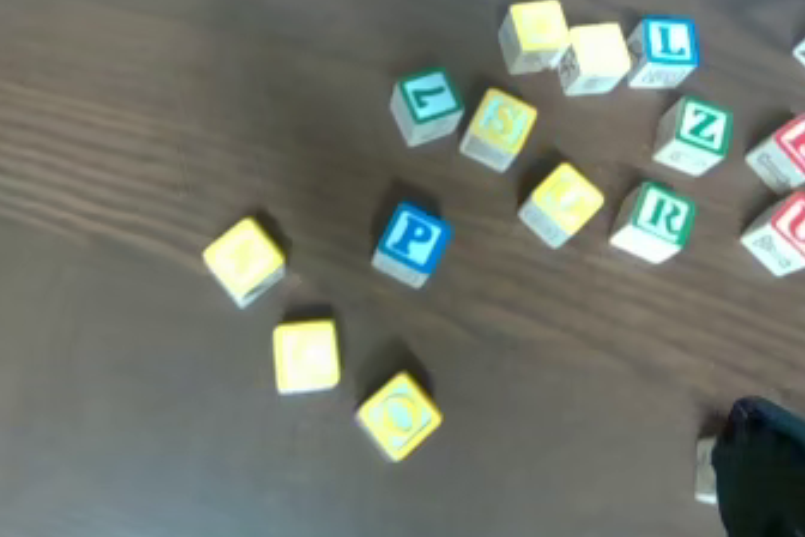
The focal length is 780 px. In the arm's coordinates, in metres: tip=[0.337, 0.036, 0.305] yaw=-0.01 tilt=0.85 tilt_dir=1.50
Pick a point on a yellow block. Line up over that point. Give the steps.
Yellow block: pixel (307, 358)
Going straight down, the gripper lands at: (286, 478)
Offset right in the image ≈ 0.008 m
Offset up in the image ≈ 0.054 m
Image right, in the arm's axes = (cos(yaw), sin(yaw)) = (cos(-0.01), sin(-0.01)) = (1.000, -0.010)
Image up, in the arm's axes = (-sin(yaw), cos(yaw)) = (0.010, 1.000)
Move = offset right × image right + offset up × image up = 0.008 × (1.000, -0.010) + 0.054 × (0.010, 1.000) = (0.009, 0.054) m
New position = tip + move = (0.337, 0.036) + (0.009, 0.054) = (0.346, 0.090) m
Length of the move = √(0.009² + 0.054²) = 0.055 m
Lined up to begin with (within 0.02 m)? 0.055 ≥ 0.02, so no
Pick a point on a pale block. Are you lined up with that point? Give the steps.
Pale block: pixel (595, 63)
Going straight down, the gripper lands at: (286, 478)
Offset right in the image ≈ 0.169 m
Offset up in the image ≈ 0.221 m
Image right, in the arm's axes = (cos(yaw), sin(yaw)) = (cos(-0.01), sin(-0.01)) = (1.000, -0.010)
Image up, in the arm's axes = (-sin(yaw), cos(yaw)) = (0.010, 1.000)
Move = offset right × image right + offset up × image up = 0.169 × (1.000, -0.010) + 0.221 × (0.010, 1.000) = (0.171, 0.219) m
New position = tip + move = (0.337, 0.036) + (0.171, 0.219) = (0.508, 0.255) m
Length of the move = √(0.171² + 0.219²) = 0.278 m
Lined up (within 0.02 m)? 0.278 ≥ 0.02, so no
